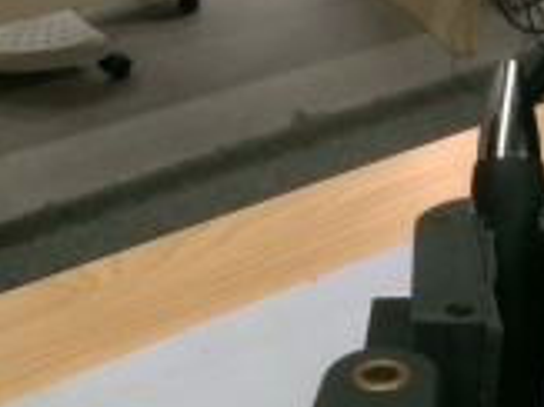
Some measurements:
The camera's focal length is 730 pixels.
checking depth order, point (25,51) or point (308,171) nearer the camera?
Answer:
Point (308,171).
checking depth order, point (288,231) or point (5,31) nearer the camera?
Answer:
Point (288,231).
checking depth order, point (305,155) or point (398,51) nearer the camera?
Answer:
Point (305,155).
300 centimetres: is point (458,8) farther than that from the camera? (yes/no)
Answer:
No.
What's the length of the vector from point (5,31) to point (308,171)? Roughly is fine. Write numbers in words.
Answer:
Eighty-one centimetres.
